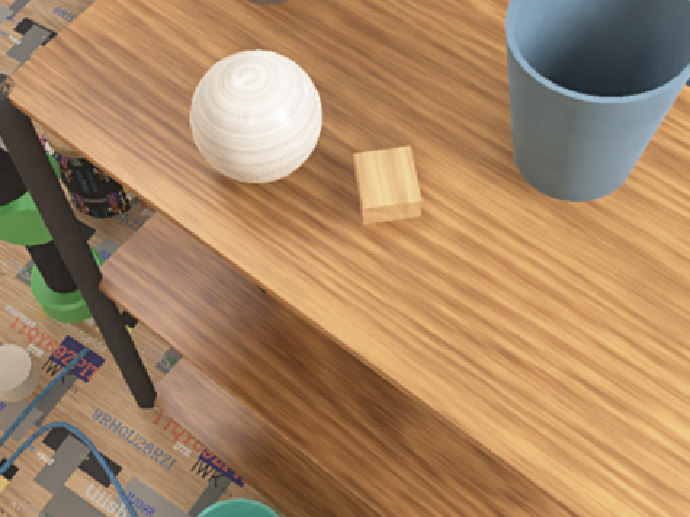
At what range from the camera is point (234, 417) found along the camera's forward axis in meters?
1.000

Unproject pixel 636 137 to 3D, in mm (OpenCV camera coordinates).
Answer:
(130, -55, 509)

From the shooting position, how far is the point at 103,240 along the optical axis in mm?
1105

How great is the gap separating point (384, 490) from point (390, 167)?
26.0 cm

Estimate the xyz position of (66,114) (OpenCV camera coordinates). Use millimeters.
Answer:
(-155, -81, 603)

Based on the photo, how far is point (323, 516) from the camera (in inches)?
37.53

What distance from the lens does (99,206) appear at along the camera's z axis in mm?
1092

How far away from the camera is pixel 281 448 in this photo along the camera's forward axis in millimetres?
984

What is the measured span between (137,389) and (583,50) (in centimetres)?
56.0

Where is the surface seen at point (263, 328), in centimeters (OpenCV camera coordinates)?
(-5.8, 5.0, 78.8)

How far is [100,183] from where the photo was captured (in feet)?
3.472

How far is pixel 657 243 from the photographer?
1.805 ft

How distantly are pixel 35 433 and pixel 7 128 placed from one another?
447mm

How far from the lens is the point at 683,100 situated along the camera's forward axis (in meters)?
0.592

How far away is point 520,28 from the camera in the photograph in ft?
1.707

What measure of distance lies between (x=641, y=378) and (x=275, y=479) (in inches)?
20.22
